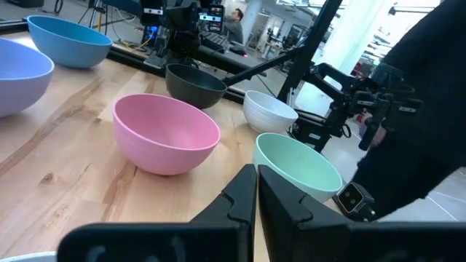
Carrying the white bowl located at x=271, y=116 to the blue bowl located at x=70, y=43 means a horizontal move to the left in the frame.
For the blue bowl located at x=70, y=43 versus the pink bowl located at x=182, y=126 in the camera frame, the vertical direction is up.
With the white bowl located at x=271, y=116 as the reference, the lavender bowl located at x=26, y=65 lies to the left in the picture.
